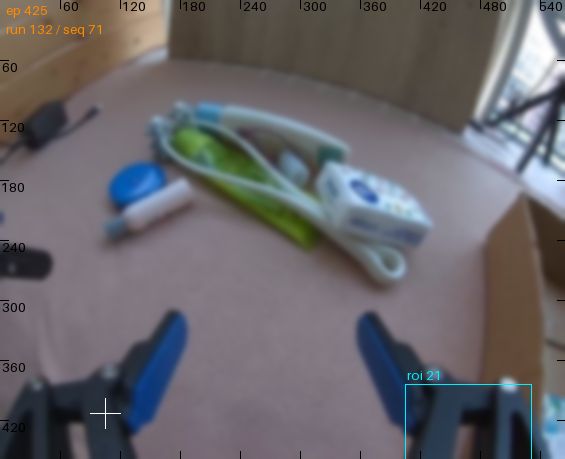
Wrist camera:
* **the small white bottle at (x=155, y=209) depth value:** 18.4 centimetres
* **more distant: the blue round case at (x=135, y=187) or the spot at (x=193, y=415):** the blue round case at (x=135, y=187)
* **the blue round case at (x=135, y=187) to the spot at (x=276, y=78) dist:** 29.3 centimetres
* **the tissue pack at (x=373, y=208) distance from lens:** 16.1 centimetres
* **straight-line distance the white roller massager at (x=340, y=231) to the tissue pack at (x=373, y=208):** 2.8 centimetres
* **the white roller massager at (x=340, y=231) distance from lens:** 17.9 centimetres
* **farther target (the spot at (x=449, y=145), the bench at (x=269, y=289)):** the spot at (x=449, y=145)
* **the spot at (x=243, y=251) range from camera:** 18.8 centimetres
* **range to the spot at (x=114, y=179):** 20.4 centimetres
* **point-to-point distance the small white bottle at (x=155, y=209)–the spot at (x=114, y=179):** 6.3 centimetres
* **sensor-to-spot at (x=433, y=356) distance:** 14.9 centimetres
